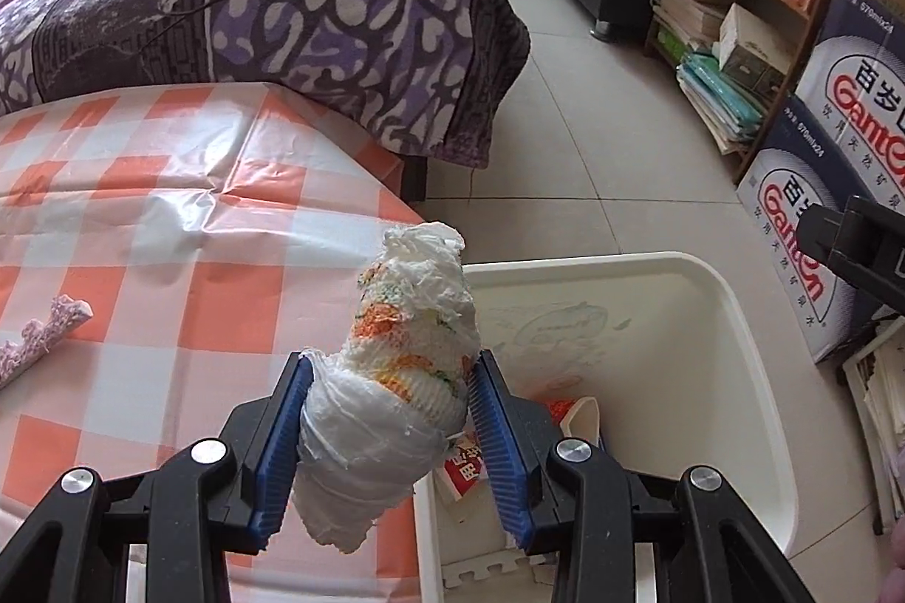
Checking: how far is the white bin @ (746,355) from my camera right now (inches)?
8.6 in
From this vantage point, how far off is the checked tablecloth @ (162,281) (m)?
0.256 m
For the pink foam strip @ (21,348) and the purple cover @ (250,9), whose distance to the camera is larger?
the purple cover
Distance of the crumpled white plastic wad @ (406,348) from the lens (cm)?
10.0 cm
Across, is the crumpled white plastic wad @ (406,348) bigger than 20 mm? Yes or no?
yes
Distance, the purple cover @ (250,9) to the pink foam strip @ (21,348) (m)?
0.374 m
